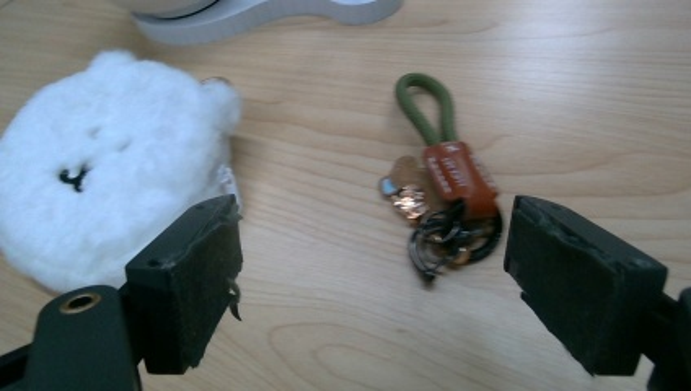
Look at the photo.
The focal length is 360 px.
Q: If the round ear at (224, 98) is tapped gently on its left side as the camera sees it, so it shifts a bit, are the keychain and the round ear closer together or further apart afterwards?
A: closer together
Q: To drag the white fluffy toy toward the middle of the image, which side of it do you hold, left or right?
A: right
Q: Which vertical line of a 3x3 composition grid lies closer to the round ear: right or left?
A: left
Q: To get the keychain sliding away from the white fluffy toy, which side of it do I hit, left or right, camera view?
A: left
